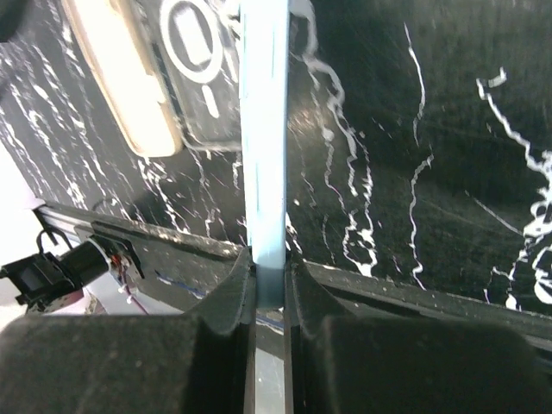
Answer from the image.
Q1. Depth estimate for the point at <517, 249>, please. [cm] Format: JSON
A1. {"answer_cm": 16.4}

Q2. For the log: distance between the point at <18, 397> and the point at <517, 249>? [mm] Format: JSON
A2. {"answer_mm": 195}

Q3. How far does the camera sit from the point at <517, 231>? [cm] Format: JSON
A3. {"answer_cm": 16.0}

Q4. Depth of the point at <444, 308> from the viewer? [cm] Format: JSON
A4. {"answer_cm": 20.9}

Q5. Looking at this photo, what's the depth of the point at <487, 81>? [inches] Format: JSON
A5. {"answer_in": 5.4}

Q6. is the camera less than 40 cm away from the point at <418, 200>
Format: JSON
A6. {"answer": true}

